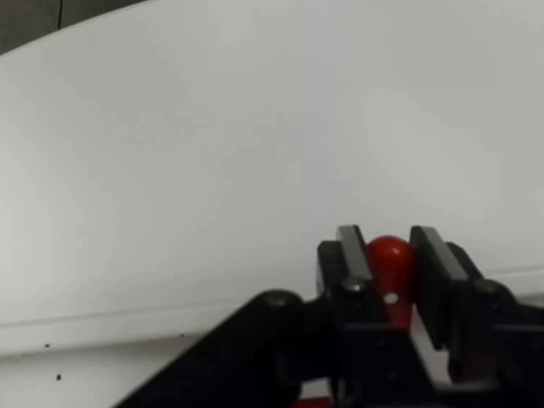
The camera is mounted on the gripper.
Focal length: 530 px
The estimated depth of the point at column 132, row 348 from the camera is 24.8 cm.
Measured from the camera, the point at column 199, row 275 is 25.4 cm away.
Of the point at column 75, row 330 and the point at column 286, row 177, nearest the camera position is the point at column 75, row 330.
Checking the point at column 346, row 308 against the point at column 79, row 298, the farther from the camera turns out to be the point at column 79, row 298.
